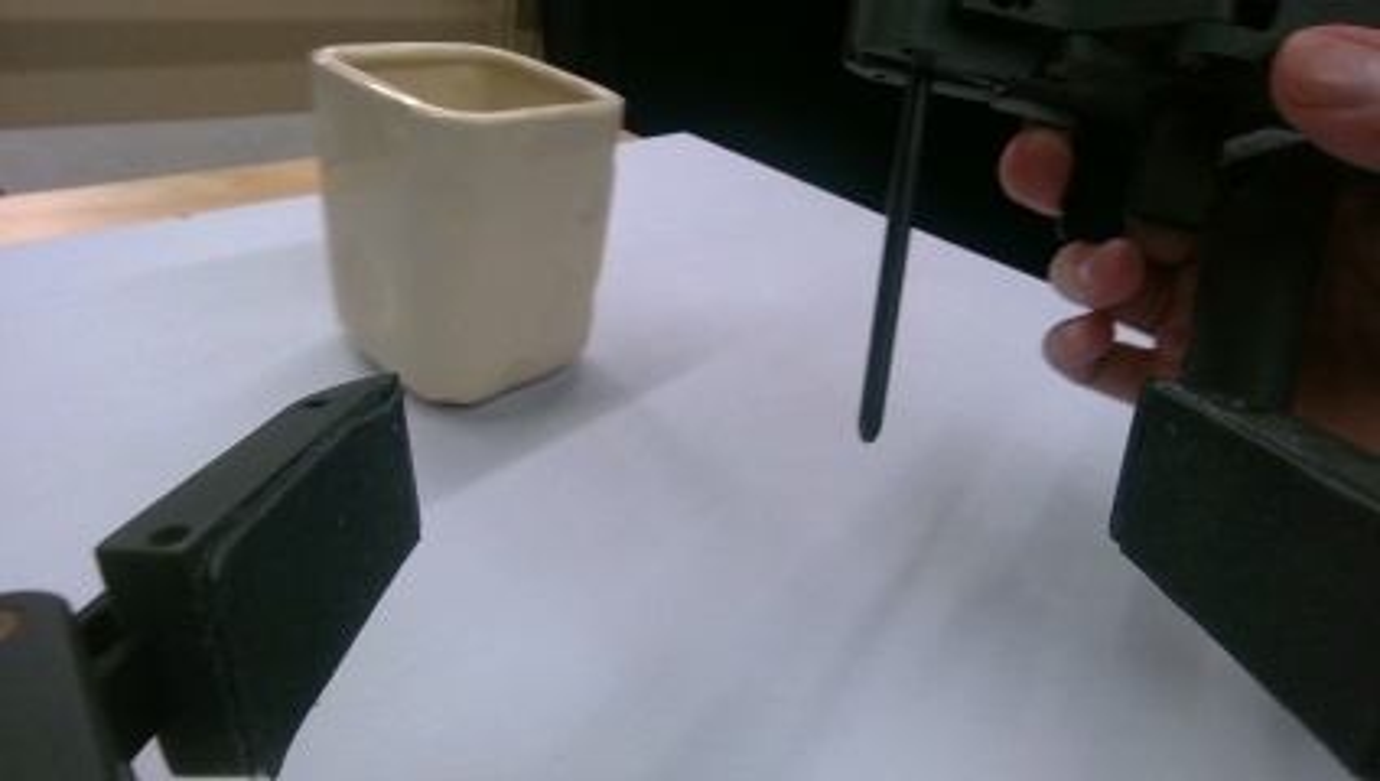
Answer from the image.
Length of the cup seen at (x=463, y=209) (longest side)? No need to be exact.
0.14 meters

